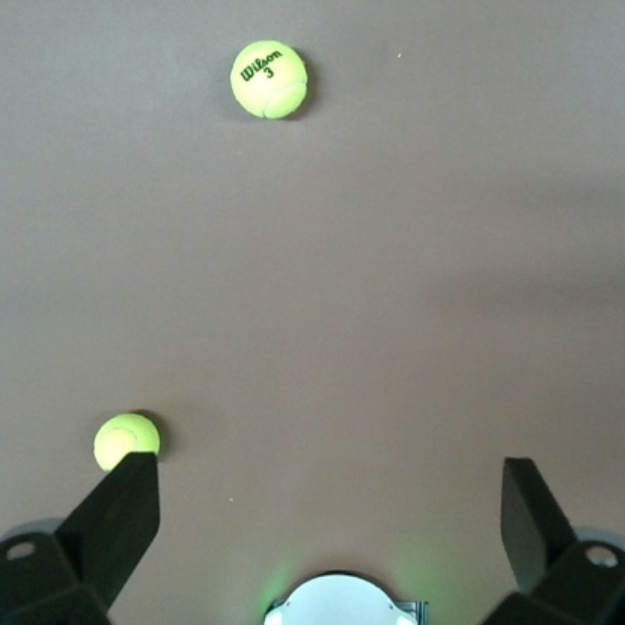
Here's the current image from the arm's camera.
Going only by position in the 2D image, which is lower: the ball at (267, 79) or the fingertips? the fingertips
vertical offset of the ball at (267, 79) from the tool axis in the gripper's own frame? 19.8 centimeters up
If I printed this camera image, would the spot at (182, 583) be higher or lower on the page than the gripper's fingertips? lower
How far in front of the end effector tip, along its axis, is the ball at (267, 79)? about 36.3 centimeters
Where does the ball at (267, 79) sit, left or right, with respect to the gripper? left
